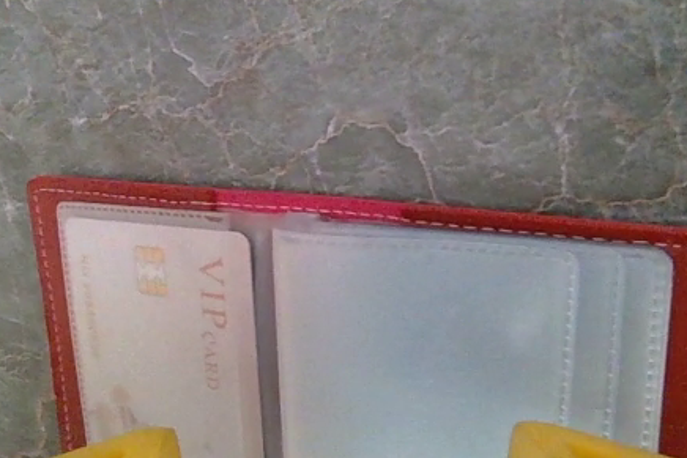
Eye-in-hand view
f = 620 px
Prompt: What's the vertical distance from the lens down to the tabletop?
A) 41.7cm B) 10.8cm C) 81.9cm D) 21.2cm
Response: B

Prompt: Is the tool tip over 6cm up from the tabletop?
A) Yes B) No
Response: B

